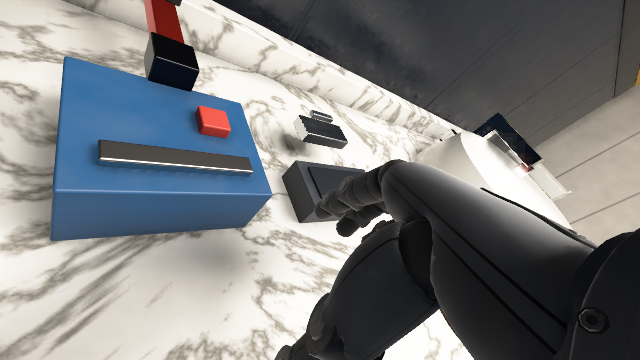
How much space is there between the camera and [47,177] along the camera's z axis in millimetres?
198

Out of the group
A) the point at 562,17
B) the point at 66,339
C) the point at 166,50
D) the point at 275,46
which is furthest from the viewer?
the point at 562,17

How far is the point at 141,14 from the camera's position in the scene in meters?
0.347

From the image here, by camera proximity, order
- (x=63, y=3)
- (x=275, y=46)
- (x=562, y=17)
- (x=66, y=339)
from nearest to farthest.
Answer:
1. (x=66, y=339)
2. (x=63, y=3)
3. (x=275, y=46)
4. (x=562, y=17)

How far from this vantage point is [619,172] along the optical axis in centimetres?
170.4

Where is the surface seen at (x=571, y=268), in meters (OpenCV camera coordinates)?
(0.048, 0.017, 0.052)

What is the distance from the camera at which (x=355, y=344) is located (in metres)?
0.090

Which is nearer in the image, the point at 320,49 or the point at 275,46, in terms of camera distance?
the point at 275,46

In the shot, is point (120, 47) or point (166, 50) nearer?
point (166, 50)

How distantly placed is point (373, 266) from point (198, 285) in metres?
0.182

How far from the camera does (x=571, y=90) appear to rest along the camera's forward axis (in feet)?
4.450

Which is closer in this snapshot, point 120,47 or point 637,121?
point 120,47

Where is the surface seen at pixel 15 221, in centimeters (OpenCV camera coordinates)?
(-19.4, 2.6, 17.4)

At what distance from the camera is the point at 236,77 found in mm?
433

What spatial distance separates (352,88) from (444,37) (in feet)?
1.079

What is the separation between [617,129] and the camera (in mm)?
1720

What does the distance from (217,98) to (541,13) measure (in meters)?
0.988

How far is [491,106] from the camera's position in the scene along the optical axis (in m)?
1.164

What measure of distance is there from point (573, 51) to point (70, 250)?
152.3 centimetres

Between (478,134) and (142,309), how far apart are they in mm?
928

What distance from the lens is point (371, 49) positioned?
2.162 feet

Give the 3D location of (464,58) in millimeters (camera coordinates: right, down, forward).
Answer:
(438, -368, 824)

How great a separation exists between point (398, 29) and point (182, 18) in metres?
0.480
